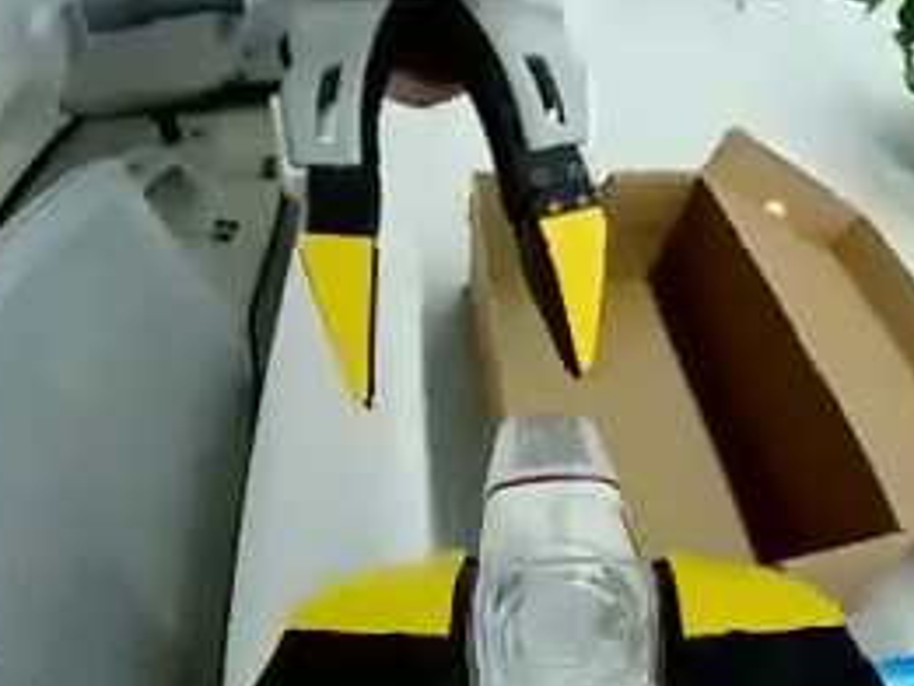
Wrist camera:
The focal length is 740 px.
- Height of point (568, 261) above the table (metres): 0.198
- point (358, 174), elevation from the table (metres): 0.219
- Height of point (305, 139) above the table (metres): 0.226
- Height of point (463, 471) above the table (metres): 0.000
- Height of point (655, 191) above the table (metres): 0.079
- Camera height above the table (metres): 0.330
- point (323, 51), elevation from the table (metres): 0.246
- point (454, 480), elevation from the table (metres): 0.000
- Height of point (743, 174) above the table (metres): 0.087
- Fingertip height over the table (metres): 0.212
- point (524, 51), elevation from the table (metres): 0.243
